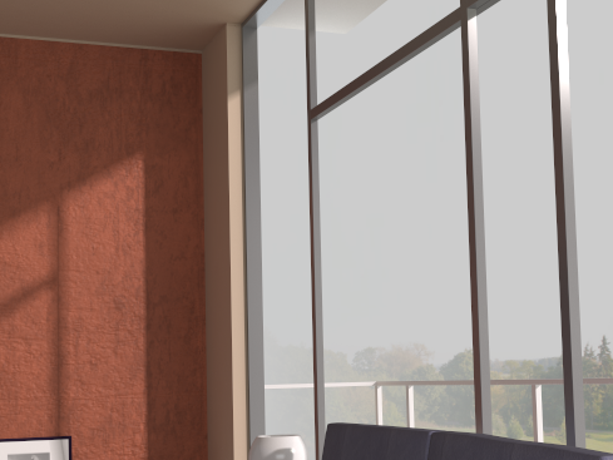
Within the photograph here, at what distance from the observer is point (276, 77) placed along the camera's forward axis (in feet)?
82.0

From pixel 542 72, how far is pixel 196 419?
58.2 ft

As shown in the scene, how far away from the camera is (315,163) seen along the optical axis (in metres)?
5.44

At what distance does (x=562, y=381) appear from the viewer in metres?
4.60

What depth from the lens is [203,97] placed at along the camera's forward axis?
6928 millimetres

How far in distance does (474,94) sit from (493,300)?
63.2 feet

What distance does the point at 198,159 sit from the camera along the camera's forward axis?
6.90m

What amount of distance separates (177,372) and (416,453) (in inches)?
145

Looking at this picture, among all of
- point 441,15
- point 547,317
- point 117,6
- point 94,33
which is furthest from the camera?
point 441,15

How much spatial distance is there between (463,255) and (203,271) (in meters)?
16.7

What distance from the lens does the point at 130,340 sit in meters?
6.61

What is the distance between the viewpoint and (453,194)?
23.3 meters

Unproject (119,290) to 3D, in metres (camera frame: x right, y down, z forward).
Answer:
(-1.10, 0.36, 6.63)

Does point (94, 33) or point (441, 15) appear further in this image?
point (441, 15)

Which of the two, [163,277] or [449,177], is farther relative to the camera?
[449,177]

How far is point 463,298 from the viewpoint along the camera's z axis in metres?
22.9

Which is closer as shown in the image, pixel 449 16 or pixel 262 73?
pixel 449 16

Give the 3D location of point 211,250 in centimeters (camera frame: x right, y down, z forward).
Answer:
(-57, 12, 669)

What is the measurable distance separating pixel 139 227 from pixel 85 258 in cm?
37

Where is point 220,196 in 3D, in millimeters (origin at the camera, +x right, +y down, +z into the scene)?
(-502, -195, 6517)

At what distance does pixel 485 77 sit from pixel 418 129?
179 cm

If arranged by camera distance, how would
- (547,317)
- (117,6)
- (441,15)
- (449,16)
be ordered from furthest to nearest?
(441,15), (547,317), (117,6), (449,16)

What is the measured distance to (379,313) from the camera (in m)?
23.5
